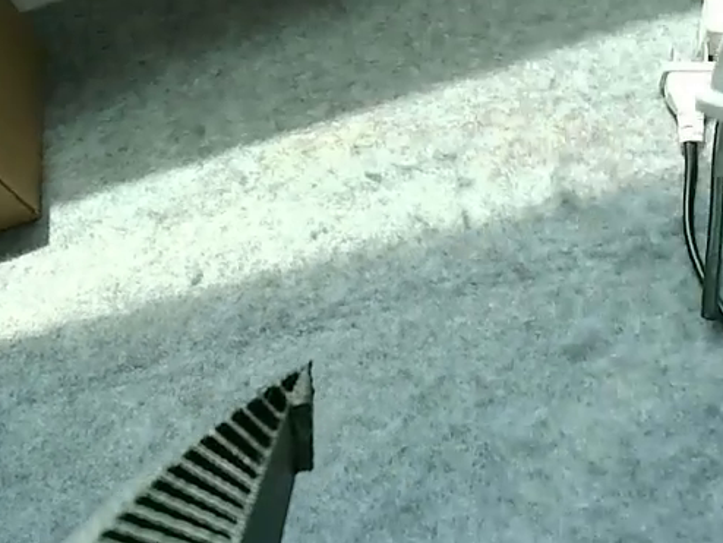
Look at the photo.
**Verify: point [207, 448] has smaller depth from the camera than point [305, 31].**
Yes

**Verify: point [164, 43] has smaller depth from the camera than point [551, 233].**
No

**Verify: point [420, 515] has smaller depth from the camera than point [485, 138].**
Yes

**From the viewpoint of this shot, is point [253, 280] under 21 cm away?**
No

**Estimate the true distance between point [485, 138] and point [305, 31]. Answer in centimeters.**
13.2 cm

